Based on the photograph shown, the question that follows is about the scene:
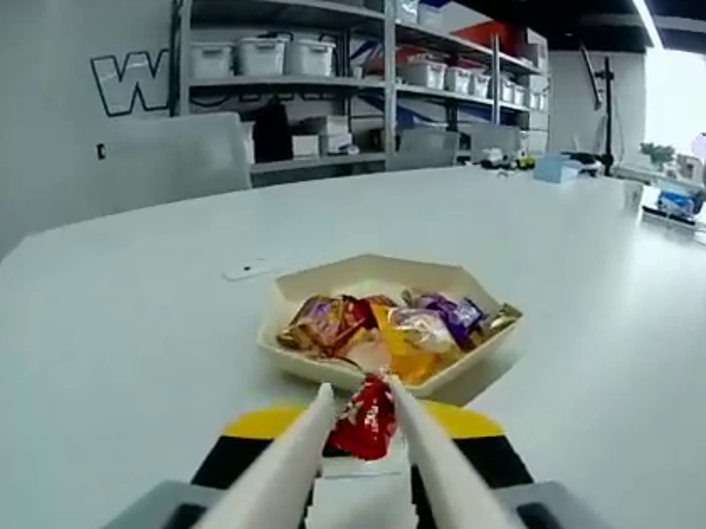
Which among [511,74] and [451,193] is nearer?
[451,193]

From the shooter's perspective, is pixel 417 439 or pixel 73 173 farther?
pixel 73 173

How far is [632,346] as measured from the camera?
0.825ft

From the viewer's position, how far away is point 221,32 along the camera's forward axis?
2.06m

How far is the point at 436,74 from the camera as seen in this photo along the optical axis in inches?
104.58

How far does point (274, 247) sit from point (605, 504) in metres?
0.50

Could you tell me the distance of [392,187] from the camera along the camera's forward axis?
0.99 meters

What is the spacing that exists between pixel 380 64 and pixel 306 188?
2.42 meters

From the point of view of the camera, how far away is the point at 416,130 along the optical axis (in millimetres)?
2392

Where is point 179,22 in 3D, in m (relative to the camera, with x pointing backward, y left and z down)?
(-1.871, 1.256, -1.706)

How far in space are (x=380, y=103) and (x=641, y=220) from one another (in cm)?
281.0

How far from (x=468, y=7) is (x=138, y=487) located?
15.937ft

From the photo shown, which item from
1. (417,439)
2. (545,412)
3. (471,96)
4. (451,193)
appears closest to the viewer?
(417,439)

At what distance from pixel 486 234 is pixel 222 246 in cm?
43.4

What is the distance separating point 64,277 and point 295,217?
445mm

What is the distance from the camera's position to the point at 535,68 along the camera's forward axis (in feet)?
11.54

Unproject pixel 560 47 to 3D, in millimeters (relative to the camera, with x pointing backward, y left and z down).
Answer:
(-4156, -3312, -3418)

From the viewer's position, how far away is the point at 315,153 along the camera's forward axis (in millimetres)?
2621

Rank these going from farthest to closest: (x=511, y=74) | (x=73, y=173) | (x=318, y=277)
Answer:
(x=511, y=74) > (x=73, y=173) > (x=318, y=277)

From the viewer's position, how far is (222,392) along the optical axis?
0.23 meters

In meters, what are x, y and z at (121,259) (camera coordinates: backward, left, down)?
(-0.482, 0.370, -0.004)

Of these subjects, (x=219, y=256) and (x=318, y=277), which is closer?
(x=318, y=277)

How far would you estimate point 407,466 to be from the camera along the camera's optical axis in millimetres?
177
